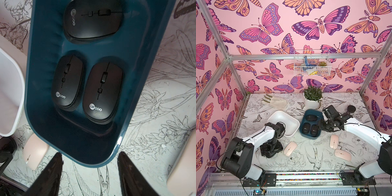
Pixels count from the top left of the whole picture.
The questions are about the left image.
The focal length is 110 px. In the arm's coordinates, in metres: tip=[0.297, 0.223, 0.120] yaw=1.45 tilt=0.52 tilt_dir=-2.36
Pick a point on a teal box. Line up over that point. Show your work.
Teal box: at (43, 95)
Where the gripper would land: (115, 119)
Error right in the image: about -0.133 m
Error up in the image: about 0.034 m
Image right, in the arm's axes = (cos(yaw), sin(yaw)) = (cos(1.45), sin(1.45)) = (0.121, 0.993)
Image up, in the arm's axes = (-sin(yaw), cos(yaw)) = (-0.993, 0.121)
Move = error right * image right + error up * image up = -0.133 * (0.121, 0.993) + 0.034 * (-0.993, 0.121) = (-0.050, -0.128) m
Target = tip + move = (0.297, 0.223) + (-0.050, -0.128) = (0.247, 0.095) m
Length of the move = sqrt((-0.050)^2 + (-0.128)^2) = 0.137 m
Lined up already (within 0.02 m)? 0.137 >= 0.02, so no
